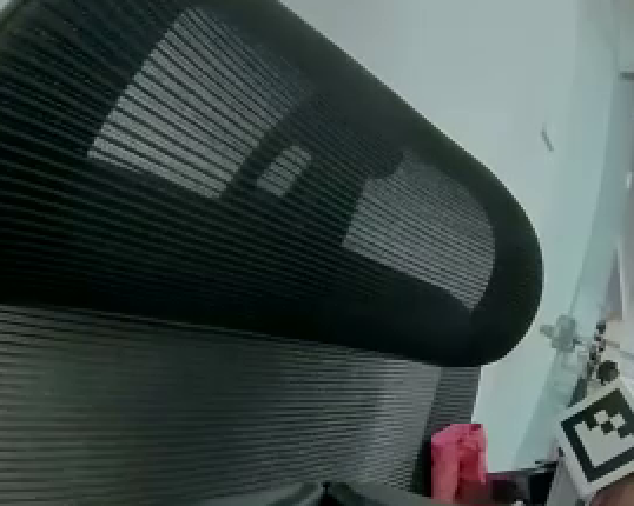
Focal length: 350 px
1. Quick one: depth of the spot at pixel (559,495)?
Estimated at 18.3 centimeters.
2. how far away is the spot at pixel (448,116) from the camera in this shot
It's 47.2 centimeters away.
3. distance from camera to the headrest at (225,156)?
Roughly 14.2 centimeters.
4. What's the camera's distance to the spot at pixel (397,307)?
The depth is 22.7 centimeters.
